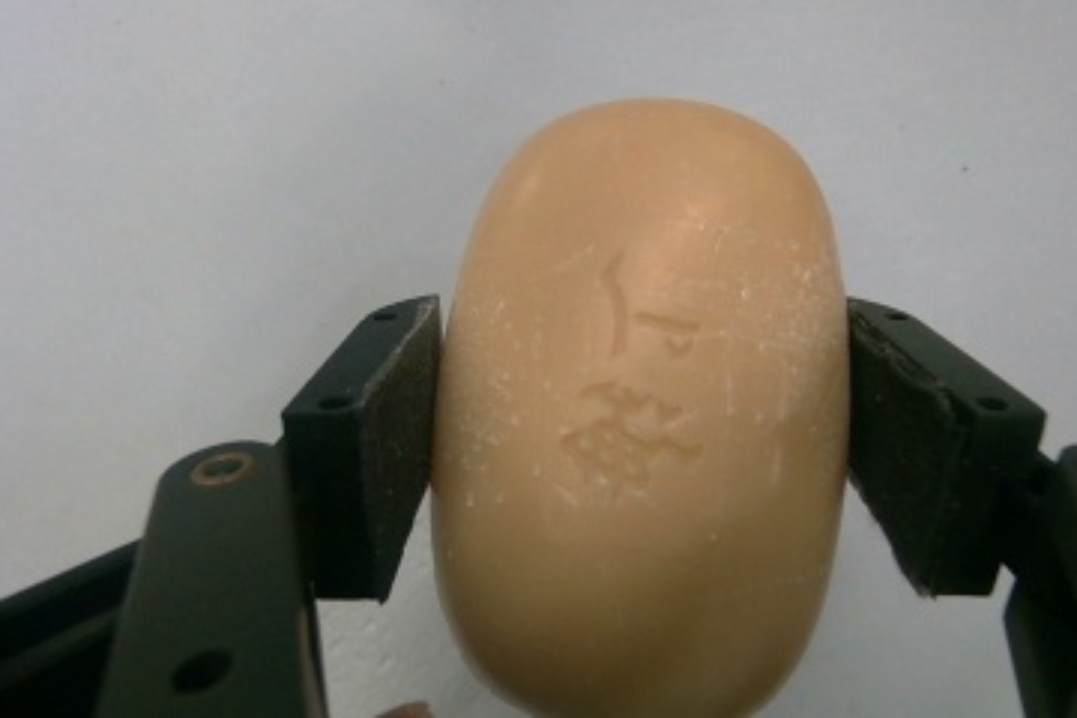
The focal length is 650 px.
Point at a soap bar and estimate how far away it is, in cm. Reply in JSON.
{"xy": [641, 414], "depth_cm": 7.8}
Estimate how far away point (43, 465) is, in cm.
16.4
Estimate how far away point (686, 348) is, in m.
0.080
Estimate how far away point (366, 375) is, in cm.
7.8
